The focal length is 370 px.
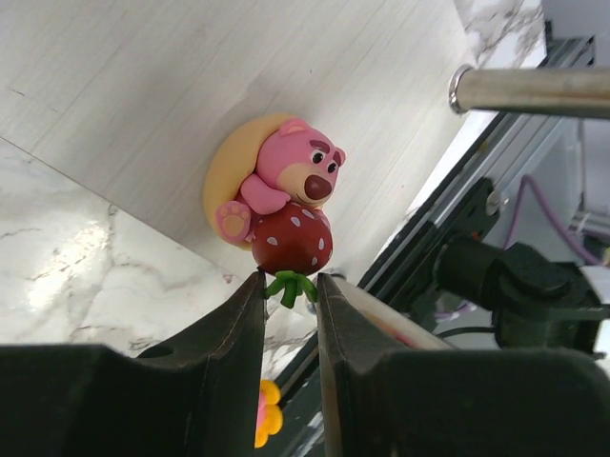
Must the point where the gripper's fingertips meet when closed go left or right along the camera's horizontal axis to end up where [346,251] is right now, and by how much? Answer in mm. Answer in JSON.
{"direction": "right", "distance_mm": 30}

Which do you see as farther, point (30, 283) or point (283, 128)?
point (30, 283)

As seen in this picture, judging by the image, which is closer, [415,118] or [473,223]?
[415,118]

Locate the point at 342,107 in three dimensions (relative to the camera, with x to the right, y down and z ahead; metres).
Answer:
(0.018, -0.064, 0.190)

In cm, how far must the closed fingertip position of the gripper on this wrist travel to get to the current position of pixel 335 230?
7.2

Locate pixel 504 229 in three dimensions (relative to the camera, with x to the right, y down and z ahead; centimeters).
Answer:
(25.5, -0.4, 47.9)

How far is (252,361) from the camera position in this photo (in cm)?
10.6

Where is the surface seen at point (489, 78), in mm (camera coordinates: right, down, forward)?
(109, -93, 222)

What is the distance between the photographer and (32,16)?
0.365ft

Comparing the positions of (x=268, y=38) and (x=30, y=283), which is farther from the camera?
(x=30, y=283)

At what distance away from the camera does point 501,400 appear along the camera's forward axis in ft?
0.101

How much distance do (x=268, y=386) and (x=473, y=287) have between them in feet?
0.734

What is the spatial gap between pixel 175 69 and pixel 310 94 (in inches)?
2.49

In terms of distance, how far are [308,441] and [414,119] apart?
1.058 ft

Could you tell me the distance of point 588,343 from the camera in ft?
0.950

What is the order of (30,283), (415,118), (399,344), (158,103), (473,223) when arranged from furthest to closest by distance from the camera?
(473,223) → (415,118) → (30,283) → (158,103) → (399,344)

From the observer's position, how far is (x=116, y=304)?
218 millimetres

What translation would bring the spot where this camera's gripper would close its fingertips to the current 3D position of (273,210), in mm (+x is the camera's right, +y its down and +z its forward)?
(-6, -27, -11)

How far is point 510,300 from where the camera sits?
1.007 feet

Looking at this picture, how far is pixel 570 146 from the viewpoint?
51.8cm

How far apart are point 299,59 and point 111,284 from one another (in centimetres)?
16.0

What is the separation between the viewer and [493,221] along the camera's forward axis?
17.44 inches

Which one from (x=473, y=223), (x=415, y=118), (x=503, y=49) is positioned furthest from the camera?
(x=473, y=223)

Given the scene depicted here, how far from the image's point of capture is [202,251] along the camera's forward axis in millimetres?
168

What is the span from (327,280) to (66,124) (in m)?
0.103

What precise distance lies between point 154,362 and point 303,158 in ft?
0.303

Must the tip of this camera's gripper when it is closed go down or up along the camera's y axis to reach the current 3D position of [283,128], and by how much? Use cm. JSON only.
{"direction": "up", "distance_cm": 5.8}
